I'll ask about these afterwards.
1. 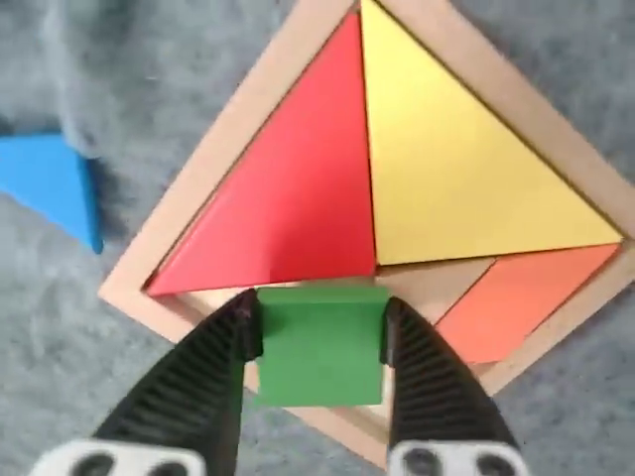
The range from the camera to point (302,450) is 0.171 metres.
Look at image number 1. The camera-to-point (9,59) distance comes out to 0.117 metres.
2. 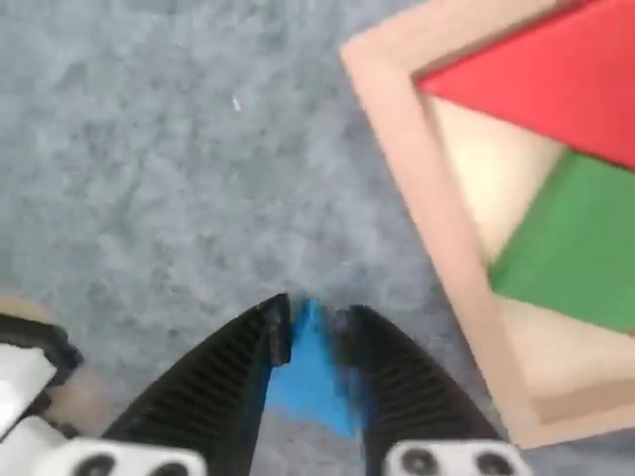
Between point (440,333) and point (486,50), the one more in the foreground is point (486,50).
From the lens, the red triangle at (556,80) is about 0.080 metres away.
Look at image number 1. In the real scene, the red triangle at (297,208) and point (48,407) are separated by 0.125 metres, point to point.
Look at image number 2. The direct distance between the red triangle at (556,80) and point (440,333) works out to 0.068 metres.
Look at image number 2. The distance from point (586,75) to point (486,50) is 0.018 metres.
